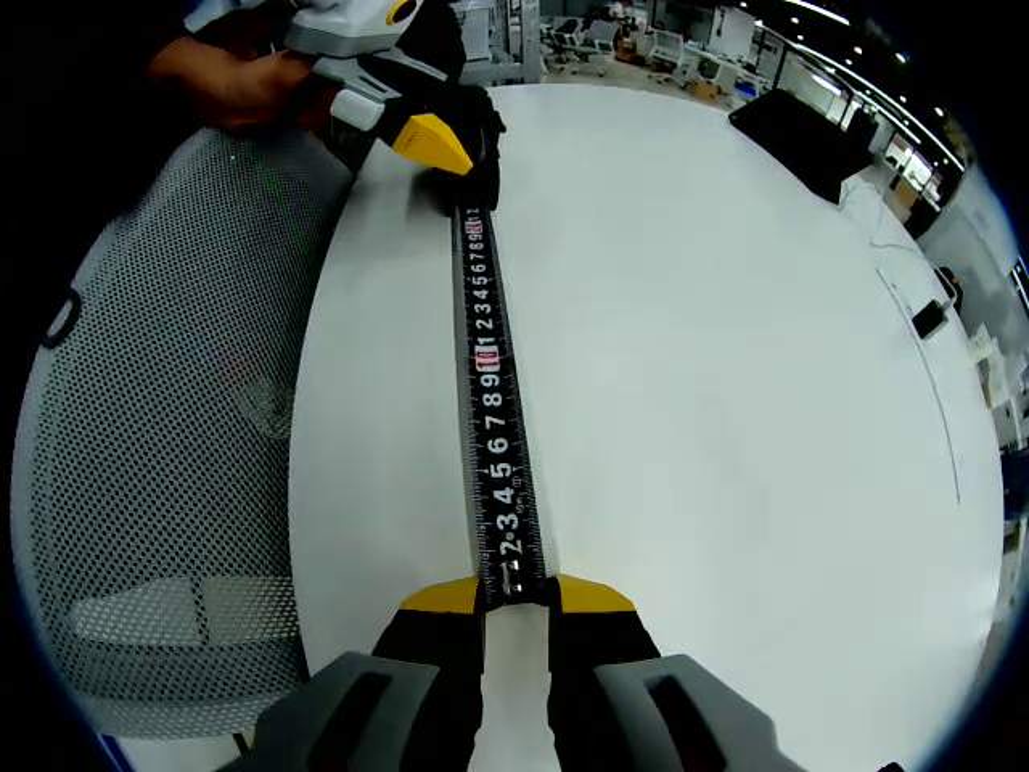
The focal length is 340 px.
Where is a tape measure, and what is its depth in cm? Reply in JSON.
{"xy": [499, 470], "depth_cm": 12.3}
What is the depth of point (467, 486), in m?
0.141
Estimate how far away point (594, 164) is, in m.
0.231
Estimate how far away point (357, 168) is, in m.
0.260
